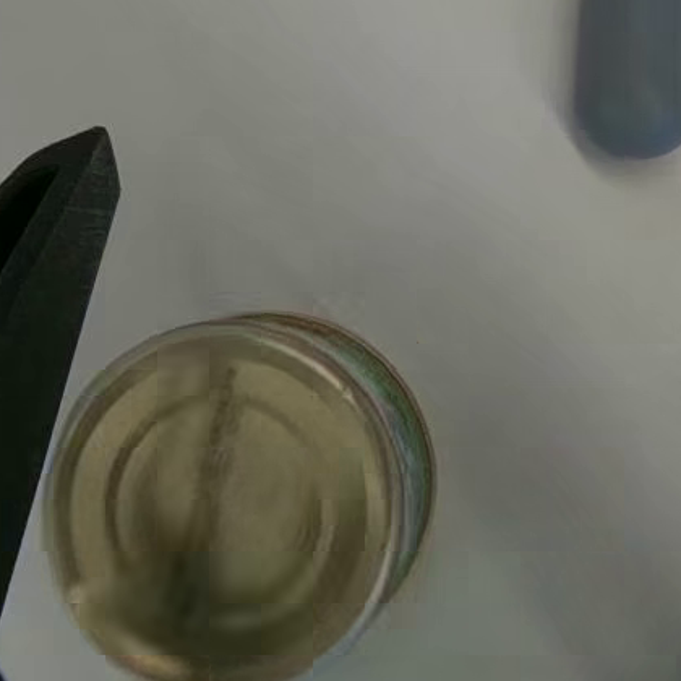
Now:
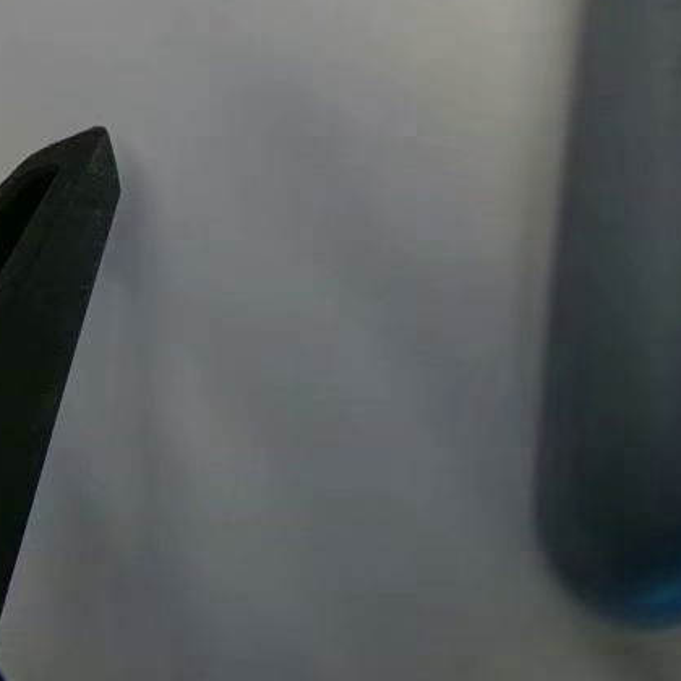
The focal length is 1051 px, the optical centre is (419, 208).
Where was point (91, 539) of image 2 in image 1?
[279, 190]
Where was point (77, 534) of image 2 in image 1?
[270, 188]
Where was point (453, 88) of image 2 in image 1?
out of view
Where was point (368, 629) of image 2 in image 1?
[452, 238]
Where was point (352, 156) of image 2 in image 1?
out of view
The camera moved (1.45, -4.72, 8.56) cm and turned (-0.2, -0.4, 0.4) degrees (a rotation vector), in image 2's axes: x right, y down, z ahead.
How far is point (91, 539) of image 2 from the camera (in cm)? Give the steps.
Match in image 1: (279, 190)
Lens distortion: small
Without the rotation = (279, 190) rotated by (0.2, 0.4, -0.4) degrees = (286, 187)
Disparity in y = 187 - 539 = -352 px
Pixels from centre = 187 - 208 = -21 px
Depth = (focal length × move down - pixels from centre × move ahead) / disparity = (1051 × (-4.72) - (-21) × 8.56) / (-352) = (-4960.72 - (-179.76)) / (-352) = -4780.96 / (-352) = 13.6 cm
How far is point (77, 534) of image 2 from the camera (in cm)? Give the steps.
Match in image 1: (270, 188)
Lens distortion: small
Without the rotation = (270, 188) rotated by (0.2, 0.4, -0.4) degrees = (277, 185)
Disparity in y = 185 - 534 = -349 px
Pixels from centre = 185 - 208 = -23 px
Depth = (focal length × move down - pixels from centre × move ahead) / disparity = (1051 × (-4.72) - (-23) × 8.56) / (-349) = (-4960.72 - (-196.88)) / (-349) = -4763.84 / (-349) = 13.6 cm
